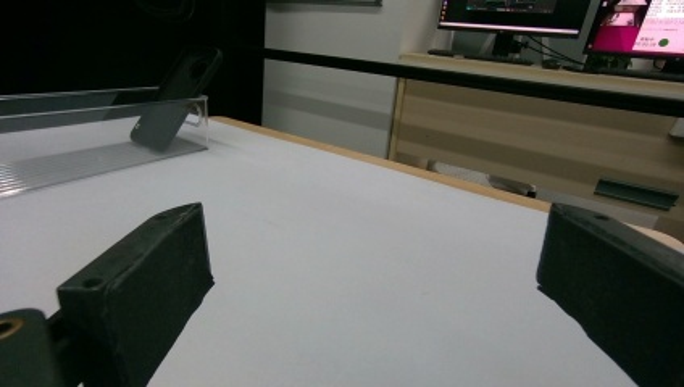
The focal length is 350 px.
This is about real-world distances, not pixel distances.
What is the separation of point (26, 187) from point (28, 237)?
0.100 meters

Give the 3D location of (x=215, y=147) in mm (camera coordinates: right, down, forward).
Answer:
(-186, -67, 517)

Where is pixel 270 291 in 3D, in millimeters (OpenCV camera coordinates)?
(-48, 67, 239)

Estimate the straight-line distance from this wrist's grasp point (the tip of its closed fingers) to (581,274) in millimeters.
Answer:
58

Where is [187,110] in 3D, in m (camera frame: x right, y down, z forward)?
(-0.199, -0.107, 0.453)

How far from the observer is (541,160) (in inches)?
51.96

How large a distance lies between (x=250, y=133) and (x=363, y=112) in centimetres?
107.0

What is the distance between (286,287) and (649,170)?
1.400 m

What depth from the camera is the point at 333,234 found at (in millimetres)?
315

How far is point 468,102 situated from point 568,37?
54.5 centimetres

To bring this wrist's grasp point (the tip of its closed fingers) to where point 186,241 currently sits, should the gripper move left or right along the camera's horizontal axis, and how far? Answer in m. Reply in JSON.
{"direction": "left", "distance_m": 0.045}

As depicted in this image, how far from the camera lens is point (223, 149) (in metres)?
0.510

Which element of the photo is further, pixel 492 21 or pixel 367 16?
pixel 492 21

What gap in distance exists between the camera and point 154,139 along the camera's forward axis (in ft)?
1.409

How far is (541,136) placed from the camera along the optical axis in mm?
1292

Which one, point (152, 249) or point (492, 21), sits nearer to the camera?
point (152, 249)

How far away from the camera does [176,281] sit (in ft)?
0.252

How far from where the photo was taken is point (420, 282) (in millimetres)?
261

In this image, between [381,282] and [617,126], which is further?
[617,126]

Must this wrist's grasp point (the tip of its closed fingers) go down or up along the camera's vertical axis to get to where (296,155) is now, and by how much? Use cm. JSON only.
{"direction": "up", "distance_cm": 6.1}

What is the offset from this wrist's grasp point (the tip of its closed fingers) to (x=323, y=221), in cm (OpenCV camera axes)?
(-2.6, 2.1, 22.2)

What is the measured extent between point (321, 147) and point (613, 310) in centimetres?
56.4

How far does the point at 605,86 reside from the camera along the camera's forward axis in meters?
1.112

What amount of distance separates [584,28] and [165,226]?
6.124 feet

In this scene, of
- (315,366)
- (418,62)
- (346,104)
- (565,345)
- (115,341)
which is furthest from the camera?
(346,104)

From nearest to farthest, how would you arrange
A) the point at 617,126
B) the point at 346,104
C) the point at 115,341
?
the point at 115,341, the point at 617,126, the point at 346,104

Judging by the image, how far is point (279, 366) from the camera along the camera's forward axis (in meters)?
0.185
